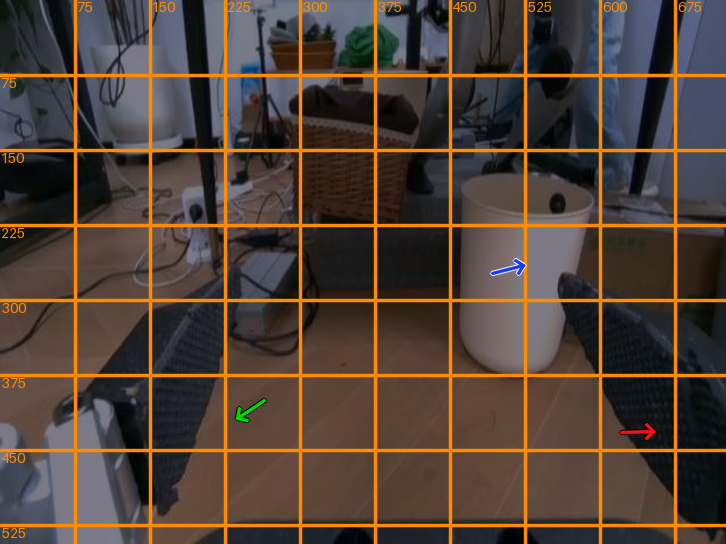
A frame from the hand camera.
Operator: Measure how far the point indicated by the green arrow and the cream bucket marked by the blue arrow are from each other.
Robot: 52.9 cm
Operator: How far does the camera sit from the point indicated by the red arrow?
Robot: 8.4 cm
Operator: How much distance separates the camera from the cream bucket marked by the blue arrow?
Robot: 60.9 cm
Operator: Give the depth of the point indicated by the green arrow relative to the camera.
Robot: 64.3 cm
